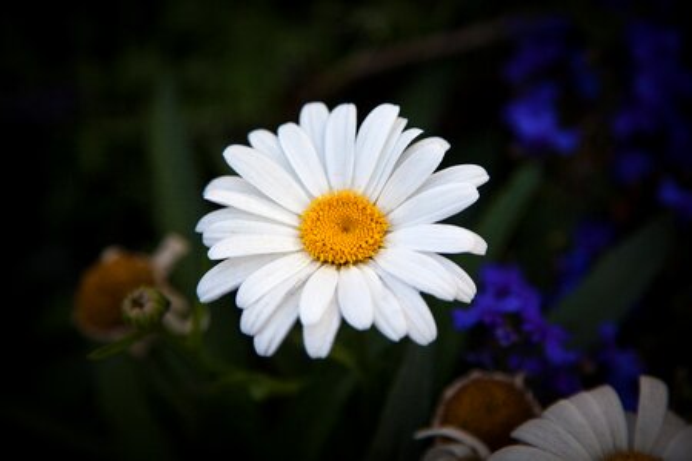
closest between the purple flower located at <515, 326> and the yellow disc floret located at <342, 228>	the yellow disc floret
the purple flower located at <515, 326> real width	2.2 centimeters
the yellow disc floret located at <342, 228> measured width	1.9 centimeters
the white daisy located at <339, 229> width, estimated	5.8 centimeters
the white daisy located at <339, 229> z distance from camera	21.3 centimeters
